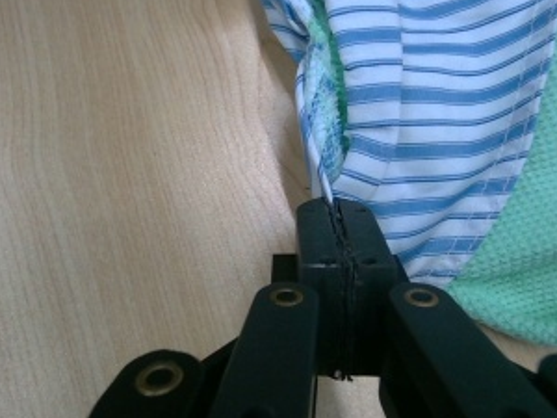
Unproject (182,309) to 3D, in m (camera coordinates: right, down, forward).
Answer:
(-0.026, 0.028, 0.112)

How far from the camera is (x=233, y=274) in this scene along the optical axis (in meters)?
0.116

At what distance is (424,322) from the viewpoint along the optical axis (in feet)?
0.206

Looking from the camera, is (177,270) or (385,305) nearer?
(385,305)

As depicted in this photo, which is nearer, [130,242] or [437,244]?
[437,244]

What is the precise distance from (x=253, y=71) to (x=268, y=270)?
0.213 feet

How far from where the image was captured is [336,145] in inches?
3.67

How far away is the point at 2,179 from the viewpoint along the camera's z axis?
0.379ft

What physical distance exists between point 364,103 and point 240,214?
5.1 centimetres

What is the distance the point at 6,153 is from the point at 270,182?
0.248 ft

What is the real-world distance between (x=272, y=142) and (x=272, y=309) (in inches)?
2.82

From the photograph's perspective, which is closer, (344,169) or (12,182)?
(344,169)

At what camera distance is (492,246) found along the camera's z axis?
0.294 feet

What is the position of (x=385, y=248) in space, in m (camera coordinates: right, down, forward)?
(0.021, 0.008, 0.078)

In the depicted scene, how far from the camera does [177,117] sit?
0.126 metres

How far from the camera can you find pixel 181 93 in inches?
5.05

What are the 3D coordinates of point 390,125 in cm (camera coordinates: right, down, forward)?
(2.5, -1.9, 8.8)

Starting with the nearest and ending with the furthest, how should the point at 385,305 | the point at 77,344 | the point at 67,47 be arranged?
the point at 385,305, the point at 77,344, the point at 67,47

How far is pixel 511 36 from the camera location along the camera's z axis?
93 mm

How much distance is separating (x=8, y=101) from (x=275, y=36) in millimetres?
84

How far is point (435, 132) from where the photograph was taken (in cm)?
9.1

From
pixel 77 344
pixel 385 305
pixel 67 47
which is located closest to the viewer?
pixel 385 305

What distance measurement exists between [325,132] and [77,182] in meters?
0.074
